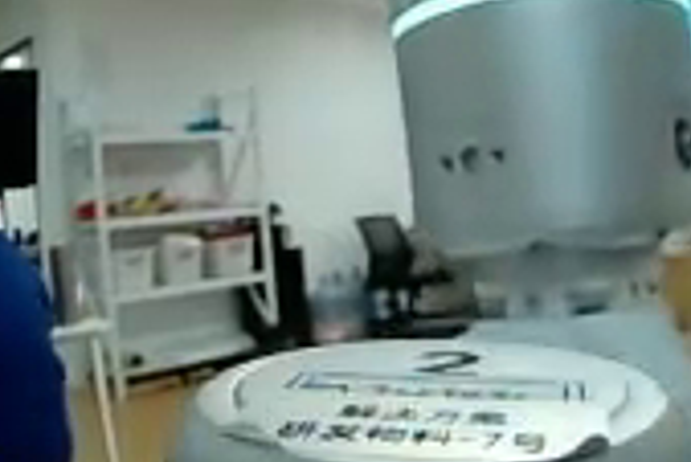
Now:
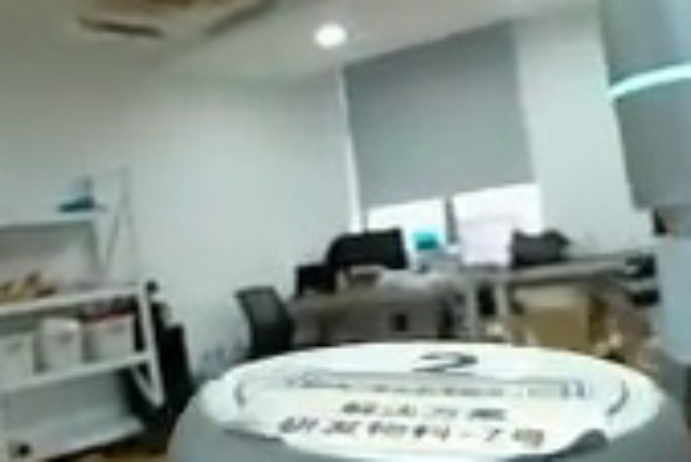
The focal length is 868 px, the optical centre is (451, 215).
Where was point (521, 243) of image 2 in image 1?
hidden
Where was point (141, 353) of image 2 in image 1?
[258, 273]
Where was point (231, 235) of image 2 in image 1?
[356, 160]
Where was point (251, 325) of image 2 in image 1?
[370, 252]
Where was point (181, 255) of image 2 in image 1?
[306, 178]
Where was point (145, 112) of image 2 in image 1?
[275, 38]
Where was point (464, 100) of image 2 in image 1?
hidden
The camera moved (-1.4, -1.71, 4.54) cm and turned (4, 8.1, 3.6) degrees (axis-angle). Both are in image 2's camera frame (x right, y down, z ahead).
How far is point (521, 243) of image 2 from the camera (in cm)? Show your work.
In image 1: hidden, so can't triangulate
Depth ≈ 542.8 cm
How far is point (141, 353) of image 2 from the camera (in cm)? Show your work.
In image 1: (258, 273)
Lens distortion: too large to triangulate
Depth ≈ 498.1 cm
